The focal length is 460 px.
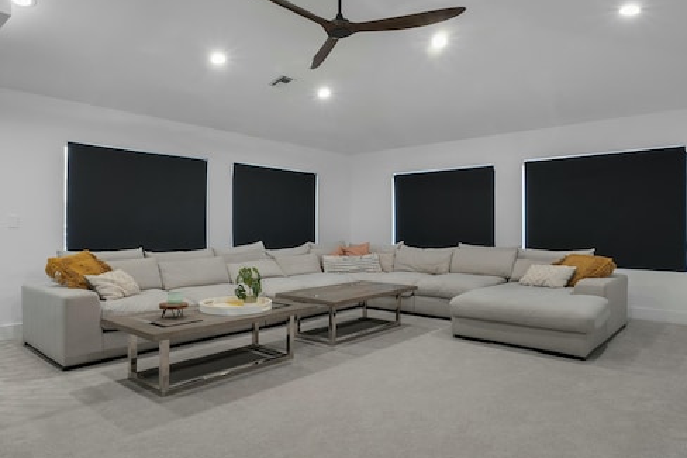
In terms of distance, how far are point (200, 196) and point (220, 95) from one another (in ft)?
4.88

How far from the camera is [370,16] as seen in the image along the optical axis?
3.66 m

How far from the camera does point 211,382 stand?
10.6 ft

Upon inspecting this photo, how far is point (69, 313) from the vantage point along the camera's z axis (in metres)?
3.41

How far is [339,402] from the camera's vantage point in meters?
2.94

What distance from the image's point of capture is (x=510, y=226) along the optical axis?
6.81 metres

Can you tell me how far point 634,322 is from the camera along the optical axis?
5.59 m

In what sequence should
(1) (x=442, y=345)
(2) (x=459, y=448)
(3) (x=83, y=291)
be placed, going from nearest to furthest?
(2) (x=459, y=448) < (3) (x=83, y=291) < (1) (x=442, y=345)

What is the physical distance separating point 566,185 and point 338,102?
3223 mm

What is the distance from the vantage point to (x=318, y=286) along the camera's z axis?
17.3ft

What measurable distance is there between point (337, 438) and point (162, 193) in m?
4.22

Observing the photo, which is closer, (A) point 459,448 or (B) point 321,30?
(A) point 459,448

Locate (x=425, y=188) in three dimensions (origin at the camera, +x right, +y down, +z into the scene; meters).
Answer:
(1.32, -0.66, 7.58)

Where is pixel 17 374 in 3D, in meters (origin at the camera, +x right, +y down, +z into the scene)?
(-2.47, 1.10, 3.31)

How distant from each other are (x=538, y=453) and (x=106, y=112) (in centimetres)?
527

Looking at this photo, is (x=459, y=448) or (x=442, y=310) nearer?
(x=459, y=448)

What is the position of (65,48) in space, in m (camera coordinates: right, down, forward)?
(-2.37, -1.53, 3.79)

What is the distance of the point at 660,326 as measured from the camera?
532cm

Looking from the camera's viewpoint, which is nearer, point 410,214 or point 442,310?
point 442,310

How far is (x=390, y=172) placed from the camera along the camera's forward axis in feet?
26.3

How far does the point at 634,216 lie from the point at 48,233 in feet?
22.2

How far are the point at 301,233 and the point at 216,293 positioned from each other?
3062mm

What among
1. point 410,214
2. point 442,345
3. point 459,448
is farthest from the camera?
point 410,214
